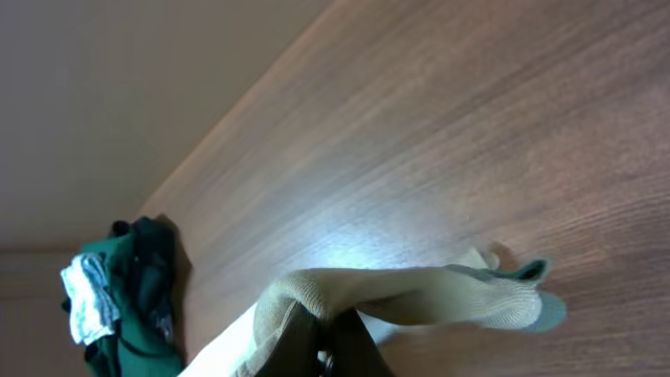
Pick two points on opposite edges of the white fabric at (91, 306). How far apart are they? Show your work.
True span ≈ 14.2 cm
Edges: (83, 255), (97, 338)
Apparent span = √((97 - 83)² + (338 - 255)²) = 84 px
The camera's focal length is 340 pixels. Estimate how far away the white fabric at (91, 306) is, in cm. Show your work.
Distance from the camera = focal length × true span / apparent span = 340 × 14.2 / 84 = 57.5 cm
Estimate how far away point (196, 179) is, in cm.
61.5
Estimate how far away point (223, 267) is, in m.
0.531
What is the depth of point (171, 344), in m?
0.593
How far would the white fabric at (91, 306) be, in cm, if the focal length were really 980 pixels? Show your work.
Distance from the camera = focal length × true span / apparent span = 980 × 14.2 / 84 = 165.7 cm
